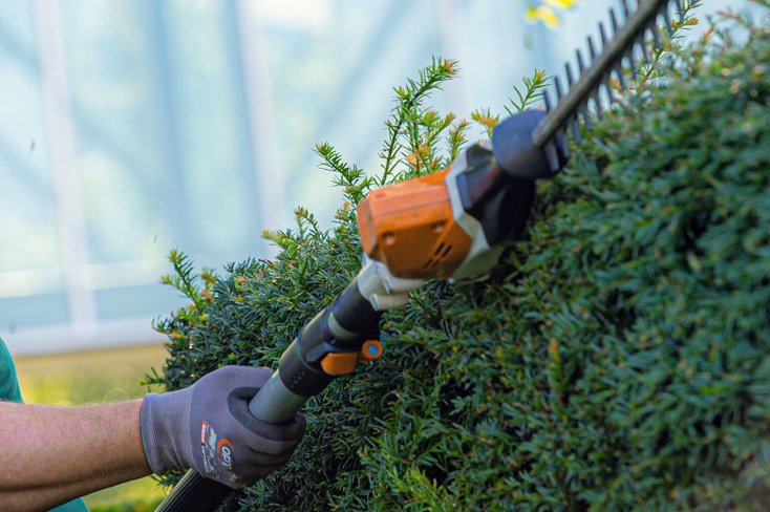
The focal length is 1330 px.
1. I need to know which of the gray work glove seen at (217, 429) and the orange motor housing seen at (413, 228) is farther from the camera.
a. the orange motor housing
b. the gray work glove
b
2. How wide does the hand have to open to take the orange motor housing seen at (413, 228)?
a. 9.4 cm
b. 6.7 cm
a
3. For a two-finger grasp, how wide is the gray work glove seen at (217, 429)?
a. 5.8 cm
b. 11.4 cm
b
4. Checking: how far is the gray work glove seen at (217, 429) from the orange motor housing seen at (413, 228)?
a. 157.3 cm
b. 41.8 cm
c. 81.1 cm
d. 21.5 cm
b
